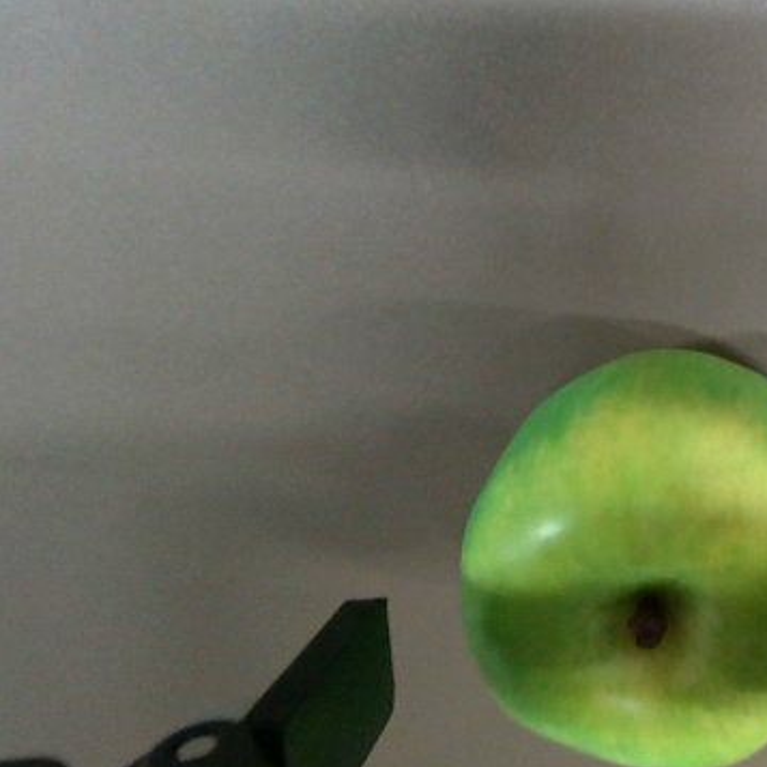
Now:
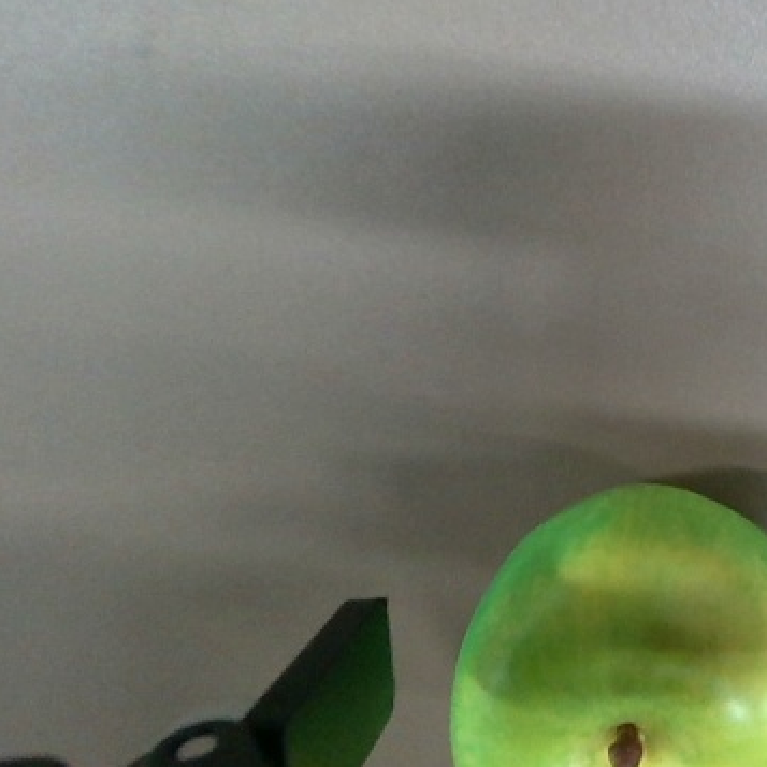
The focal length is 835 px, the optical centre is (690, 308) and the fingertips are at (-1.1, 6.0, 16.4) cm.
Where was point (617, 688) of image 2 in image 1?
[634, 556]
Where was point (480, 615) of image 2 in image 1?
[484, 488]
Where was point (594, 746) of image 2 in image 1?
[612, 620]
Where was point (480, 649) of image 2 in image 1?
[485, 523]
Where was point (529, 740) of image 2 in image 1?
[542, 615]
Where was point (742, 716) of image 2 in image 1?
out of view
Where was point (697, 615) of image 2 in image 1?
[718, 476]
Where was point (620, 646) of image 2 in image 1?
[634, 511]
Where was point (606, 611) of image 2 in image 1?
[618, 474]
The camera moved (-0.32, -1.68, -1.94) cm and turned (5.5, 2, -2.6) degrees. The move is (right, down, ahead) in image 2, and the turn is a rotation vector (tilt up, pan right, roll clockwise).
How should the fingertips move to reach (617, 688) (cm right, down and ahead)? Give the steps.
Same point in image 1: (634, 556)
Lens distortion: small
Without the rotation = (634, 556) rotated by (-5.5, -2, 2.6) degrees = (589, 643)
Parallax in y = 643 - 688 = -45 px
Pixels from centre = 643 - 308 = 335 px
Depth = (focal length · move down - pixels from centre · move ahead) / parallax = (835 · (-1.68) - 335 · (-1.94)) / (-45) = (-1402.8 - (-649.9)) / (-45) = -752.9 / (-45) = 16.7 cm
Right of the camera = (x - centre x) · depth / focal length = (617 - 690) · 16.7 / 835 = -1.5 cm
Down from the camera = (y - centre y) · depth / focal length = (688 - 308) · 16.7 / 835 = 7.6 cm
Offset = (right, down, depth) - fingertips = (-1.5, 7.6, 16.7) - (-1.1, 6.0, 16.4) = (-0.4, 1.6, 0.3) cm
Between the fingers? maybe
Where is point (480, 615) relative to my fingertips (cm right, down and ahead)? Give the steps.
Same point in image 1: (484, 488)
Lens distortion: small
Without the rotation = (484, 488) rotated by (-5.5, -2, 2.6) degrees = (437, 565)
Parallax in y = 565 - 615 = -50 px
Pixels from centre = 565 - 308 = 257 px
Depth = (focal length · move down - pixels from centre · move ahead) / parallax = (835 · (-1.68) - 257 · (-1.94)) / (-50) = (-1402.8 - (-498.58)) / (-50) = -904.22 / (-50) = 18.1 cm
Right of the camera = (x - centre x) · depth / focal length = (480 - 690) · 18.1 / 835 = -4.6 cm
Down from the camera = (y - centre y) · depth / focal length = (615 - 308) · 18.1 / 835 = 6.7 cm
Offset = (right, down, depth) - fingertips = (-4.6, 6.7, 18.1) - (-1.1, 6.0, 16.4) = (-3.5, 0.7, 1.7) cm
Between the fingers? no
